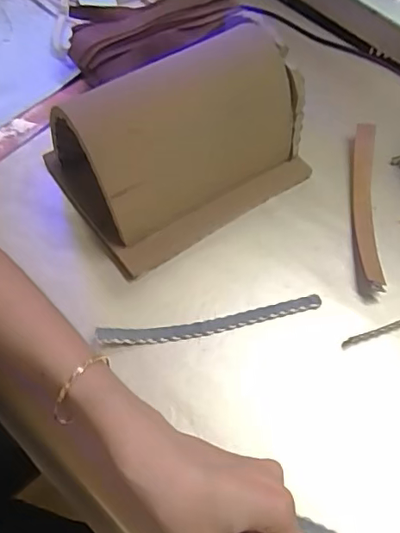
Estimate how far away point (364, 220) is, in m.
0.47
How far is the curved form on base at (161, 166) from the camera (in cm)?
45.2
